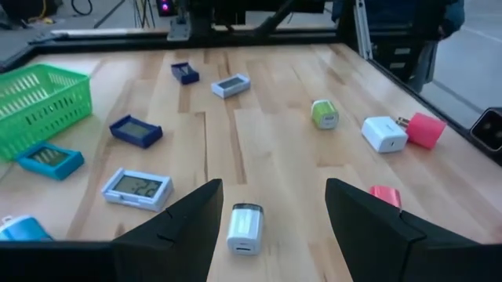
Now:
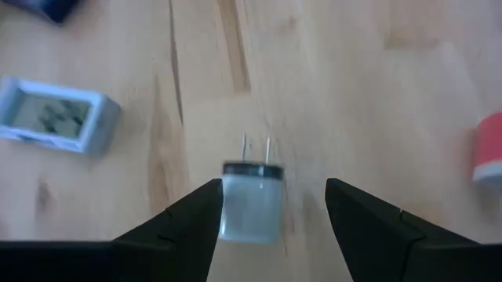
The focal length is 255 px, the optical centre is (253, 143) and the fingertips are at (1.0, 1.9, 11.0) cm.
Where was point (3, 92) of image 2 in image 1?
[116, 174]
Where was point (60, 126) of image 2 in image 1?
[142, 191]
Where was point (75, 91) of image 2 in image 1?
[154, 175]
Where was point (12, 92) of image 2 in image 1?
[120, 174]
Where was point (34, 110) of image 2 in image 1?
[128, 183]
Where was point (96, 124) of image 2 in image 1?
[163, 191]
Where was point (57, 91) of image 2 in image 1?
[144, 175]
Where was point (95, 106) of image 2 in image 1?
[164, 182]
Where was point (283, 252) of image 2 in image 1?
[264, 264]
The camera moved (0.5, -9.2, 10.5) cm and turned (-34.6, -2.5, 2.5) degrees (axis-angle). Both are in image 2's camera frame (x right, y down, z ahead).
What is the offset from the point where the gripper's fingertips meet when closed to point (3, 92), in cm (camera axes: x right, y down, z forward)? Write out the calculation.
Match in image 1: (116, 174)
Lens distortion: small
Corrected for the turn = (116, 174) rotated by (34.6, 2.5, -2.5) degrees = (114, 17)
Disparity in x = 114 - 3 = 111 px
Pixels from centre = 114 - 253 = -139 px
Depth = (focal length × move right - pixels from centre × move ahead) / disparity = (255 × 0.5 - (-139) × 10.5) / 111 = (127.5 - (-1459.5)) / 111 = 1587 / 111 = 14.3 cm
Right of the camera ≈ -14.2 cm
Down from the camera ≈ -2.9 cm
From the fingertips = (right, down, depth) - fingertips = (-14.2, -2.9, 14.3) - (1.0, 1.9, 11.0) = (-15.2, -4.8, 3.3) cm
Between the fingers? no
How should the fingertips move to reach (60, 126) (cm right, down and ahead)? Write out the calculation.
Match in image 1: (142, 191)
Lens distortion: small
Corrected for the turn = (142, 191) rotated by (34.6, 2.5, -2.5) degrees = (147, 36)
Disparity in y = 36 - 126 = -90 px
Pixels from centre = 36 - 143 = -107 px
Depth = (focal length × move down - pixels from centre × move ahead) / disparity = (255 × (-9.2) - (-107) × 10.5) / (-90) = (-2346 - (-1123.5)) / (-90) = -1222.5 / (-90) = 13.6 cm
Right of the camera = (x - centre x) × depth / focal length = (60 - 253) × 13.6 / 255 = -10.3 cm
Down from the camera = (y - centre y) × depth / focal length = (126 - 143) × 13.6 / 255 = -0.9 cm
From the fingertips = (right, down, depth) - fingertips = (-10.3, -0.9, 13.6) - (1.0, 1.9, 11.0) = (-11.3, -2.8, 2.6) cm
Between the fingers? no
